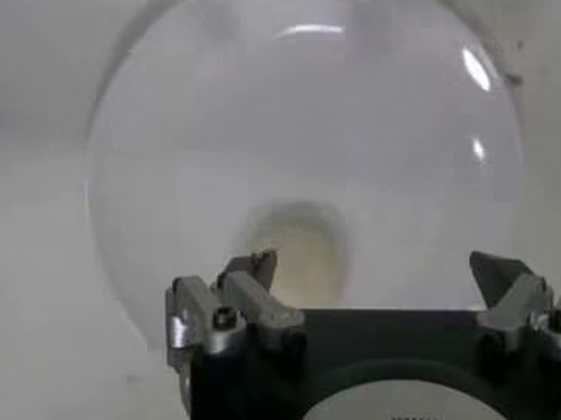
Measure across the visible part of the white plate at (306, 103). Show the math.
Actual size ≈ 32.7 cm
Edges: (92, 167), (515, 114)
Apparent size = √((515 − 92)² + (167 − 114)²) = 426 px
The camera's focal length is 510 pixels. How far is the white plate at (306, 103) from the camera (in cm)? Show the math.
Depth = focal length × actual size ÷ apparent size = 510 × 32.7 ÷ 426 = 39.1 cm
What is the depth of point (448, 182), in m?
0.412
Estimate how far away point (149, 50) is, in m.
0.342
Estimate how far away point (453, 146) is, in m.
0.411
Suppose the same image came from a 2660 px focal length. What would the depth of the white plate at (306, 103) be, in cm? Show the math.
Depth = focal length × actual size ÷ apparent size = 2660 × 32.7 ÷ 426 = 204.2 cm
